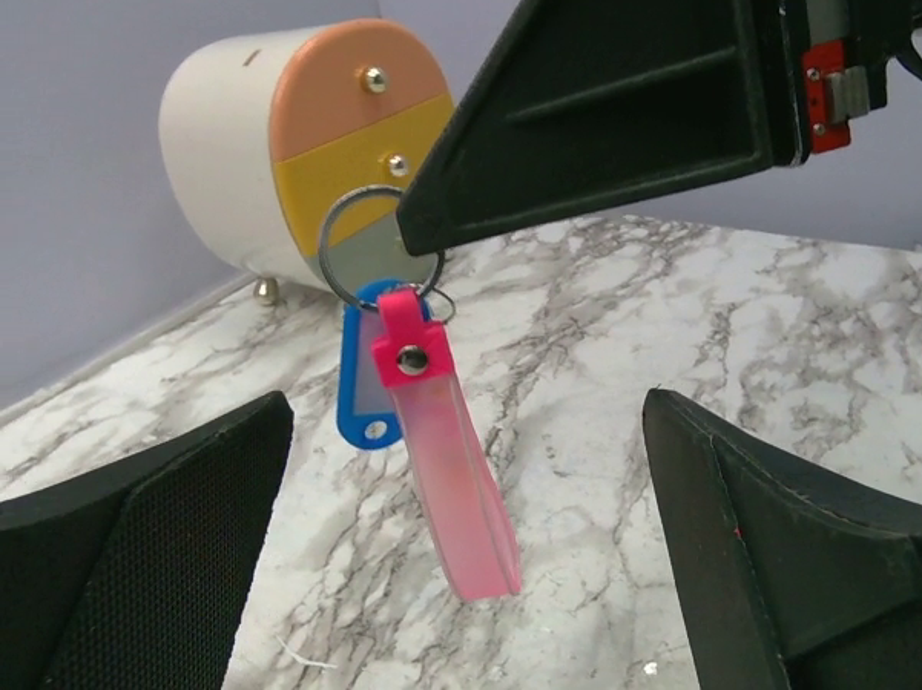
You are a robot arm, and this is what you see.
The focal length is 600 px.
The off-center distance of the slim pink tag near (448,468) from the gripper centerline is 0.2 inches to the left.
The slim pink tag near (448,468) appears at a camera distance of 6.3 inches.
